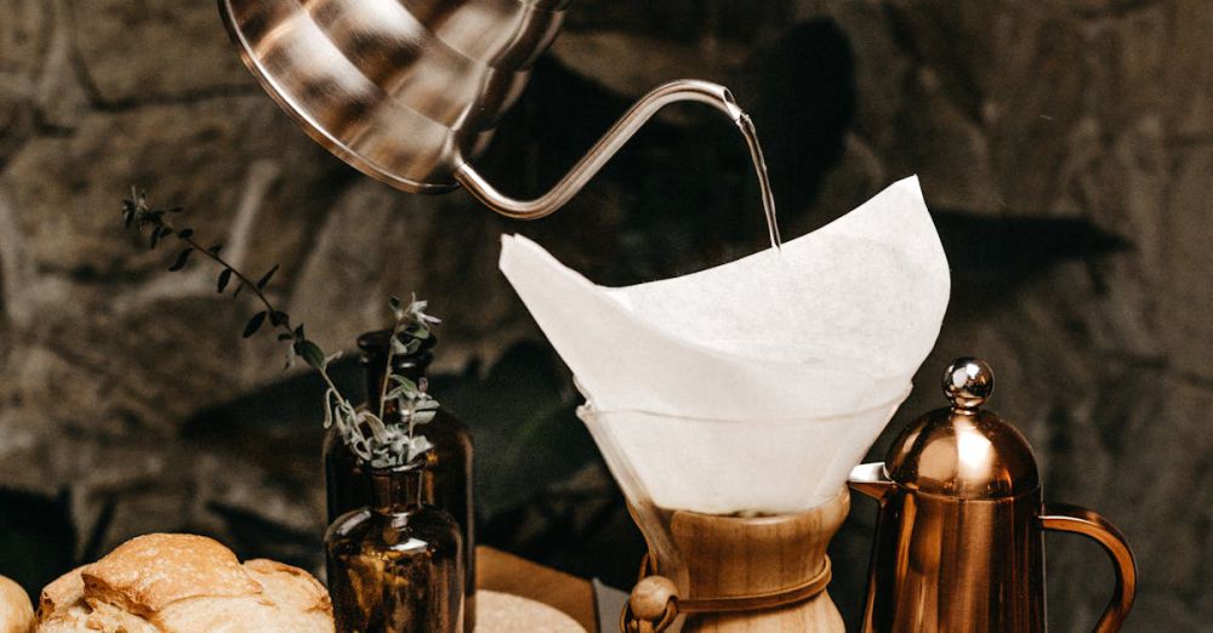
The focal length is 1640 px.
- spatial distance the domed lid at pixel 963,444 to the point at 894,155: 26.0 cm
- greater camera distance (the domed lid at pixel 963,444, the point at 894,155): the point at 894,155
- real distance the copper coffee pot at pixel 969,523 to the white paper coffee filter at pixel 751,348: 10.8 cm
- the white paper coffee filter observed depth: 65.5 cm
- point-to-point distance the point at 119,417–the point at 226,114: 18.2 cm
